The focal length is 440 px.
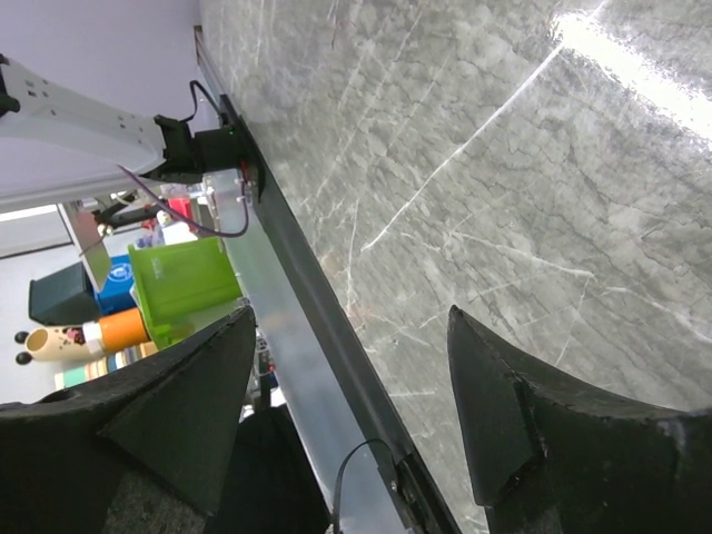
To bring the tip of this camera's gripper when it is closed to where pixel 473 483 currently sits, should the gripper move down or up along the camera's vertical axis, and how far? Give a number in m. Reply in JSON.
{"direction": "down", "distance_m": 0.038}

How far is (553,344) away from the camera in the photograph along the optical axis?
20.8 cm

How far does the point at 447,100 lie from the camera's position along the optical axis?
0.230 m

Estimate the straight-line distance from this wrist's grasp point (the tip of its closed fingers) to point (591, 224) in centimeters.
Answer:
10.4

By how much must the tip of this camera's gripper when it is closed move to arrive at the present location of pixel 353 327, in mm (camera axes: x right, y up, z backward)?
(-7, -46, -301)

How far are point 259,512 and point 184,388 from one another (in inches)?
43.38

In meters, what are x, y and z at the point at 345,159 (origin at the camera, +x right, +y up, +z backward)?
(-0.016, 0.087, -0.363)

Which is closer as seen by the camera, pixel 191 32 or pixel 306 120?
pixel 306 120

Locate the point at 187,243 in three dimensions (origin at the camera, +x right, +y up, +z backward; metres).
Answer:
(-0.559, 0.068, -1.373)

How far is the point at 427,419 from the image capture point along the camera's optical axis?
35.2 cm

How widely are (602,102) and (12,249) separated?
11.720ft

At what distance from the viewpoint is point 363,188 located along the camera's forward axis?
34.8cm

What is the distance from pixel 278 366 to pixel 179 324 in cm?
56.7

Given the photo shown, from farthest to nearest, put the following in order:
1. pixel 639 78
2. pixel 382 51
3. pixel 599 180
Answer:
pixel 382 51, pixel 599 180, pixel 639 78

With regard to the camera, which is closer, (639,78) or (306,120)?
(639,78)

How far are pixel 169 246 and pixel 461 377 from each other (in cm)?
137.4

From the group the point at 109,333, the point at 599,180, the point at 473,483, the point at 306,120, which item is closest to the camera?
the point at 473,483

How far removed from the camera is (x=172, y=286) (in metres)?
1.274

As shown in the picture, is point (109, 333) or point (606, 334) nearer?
point (606, 334)

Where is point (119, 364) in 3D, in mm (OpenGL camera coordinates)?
(-1355, -551, -2396)

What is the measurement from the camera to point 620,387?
18.1 centimetres

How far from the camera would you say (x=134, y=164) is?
55.5 centimetres

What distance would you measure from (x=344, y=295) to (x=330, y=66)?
217 mm

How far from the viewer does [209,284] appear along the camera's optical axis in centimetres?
132.3

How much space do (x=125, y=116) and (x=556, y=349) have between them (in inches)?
21.29

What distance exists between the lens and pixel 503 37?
187mm

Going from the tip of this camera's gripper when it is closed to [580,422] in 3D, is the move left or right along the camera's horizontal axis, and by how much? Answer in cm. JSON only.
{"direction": "right", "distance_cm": 3.4}
